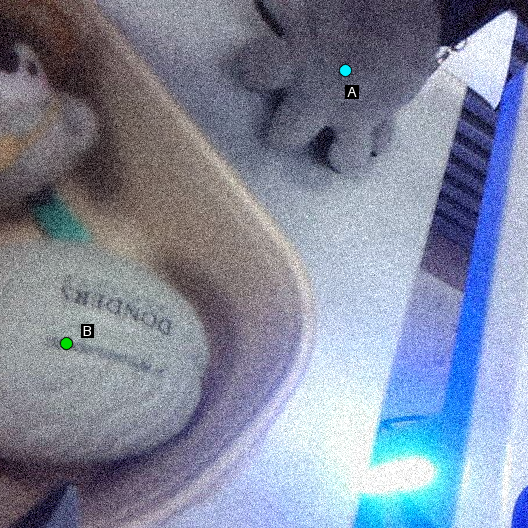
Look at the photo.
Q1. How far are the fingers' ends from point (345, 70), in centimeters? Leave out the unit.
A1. 17

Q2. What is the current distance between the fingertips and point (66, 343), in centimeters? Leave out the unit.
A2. 6

